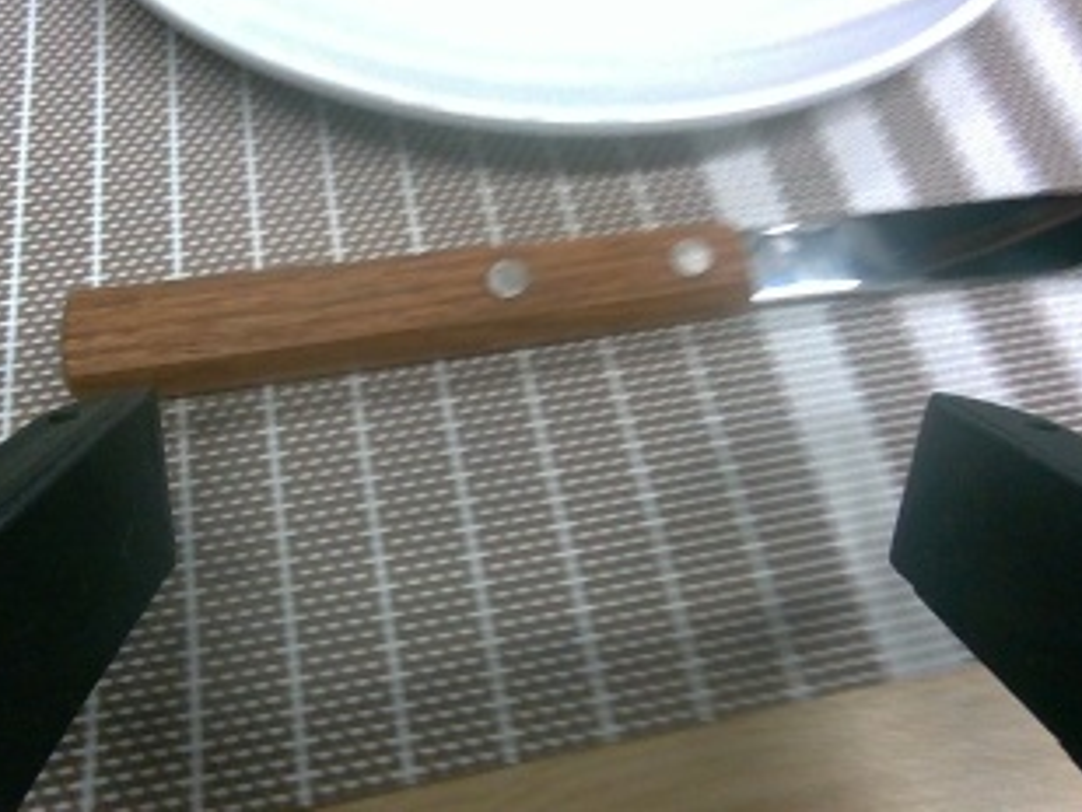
1. Tell which is farther away: the plate located at (541, 50) or the wood-handled knife located at (288, 323).
a. the wood-handled knife
b. the plate
b
2. How much distance separates the camera from the wooden handle located at (222, 330)?
a. 7.8 inches
b. 4.2 inches
c. 2.2 inches
d. 1.2 inches
b
3. So how long's the wooden handle located at (222, 330)?
a. 3.9 inches
b. 2.0 inches
c. 1.0 inches
a
4. How wide do my fingers need to spread to hold the wooden handle located at (222, 330)?
0.6 inches.
